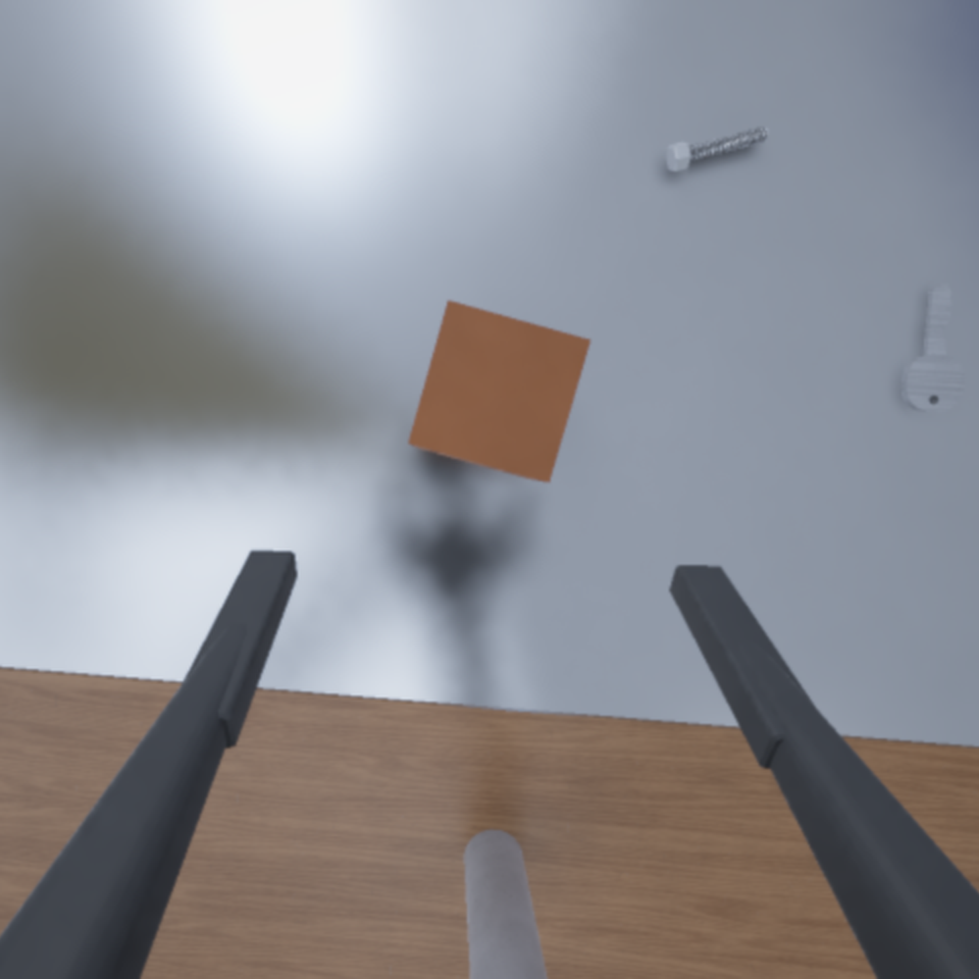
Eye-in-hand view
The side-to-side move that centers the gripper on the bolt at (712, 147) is 9.9 cm to the right.
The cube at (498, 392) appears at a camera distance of 20.1 cm.
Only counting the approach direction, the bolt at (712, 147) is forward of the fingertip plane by 18.0 cm.
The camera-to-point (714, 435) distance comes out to 25.1 cm.
